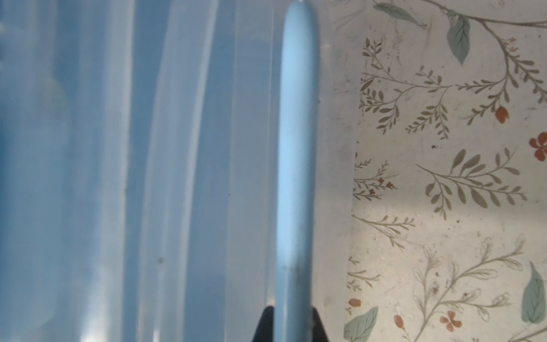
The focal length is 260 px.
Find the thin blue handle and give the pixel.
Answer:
(295, 147)

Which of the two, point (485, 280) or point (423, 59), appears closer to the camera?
point (485, 280)

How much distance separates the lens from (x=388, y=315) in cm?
18.1

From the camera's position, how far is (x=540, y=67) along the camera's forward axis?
16.6 cm

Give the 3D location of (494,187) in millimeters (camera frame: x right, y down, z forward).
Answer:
(150, 10, 168)

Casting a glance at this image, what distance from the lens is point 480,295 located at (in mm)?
165

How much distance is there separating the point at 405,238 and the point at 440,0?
0.557 ft

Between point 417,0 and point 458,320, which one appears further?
point 417,0

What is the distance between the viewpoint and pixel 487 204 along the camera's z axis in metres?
0.168

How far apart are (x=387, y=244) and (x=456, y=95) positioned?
0.112m

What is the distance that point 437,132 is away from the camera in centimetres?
18.3

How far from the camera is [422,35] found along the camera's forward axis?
193mm

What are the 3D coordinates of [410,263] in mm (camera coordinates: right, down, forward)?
(97, 61, 180)

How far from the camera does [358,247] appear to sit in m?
0.192

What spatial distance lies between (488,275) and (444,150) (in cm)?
8.2

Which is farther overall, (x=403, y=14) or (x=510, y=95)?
(x=403, y=14)

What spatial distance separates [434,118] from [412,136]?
19 millimetres

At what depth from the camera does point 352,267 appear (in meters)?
0.192
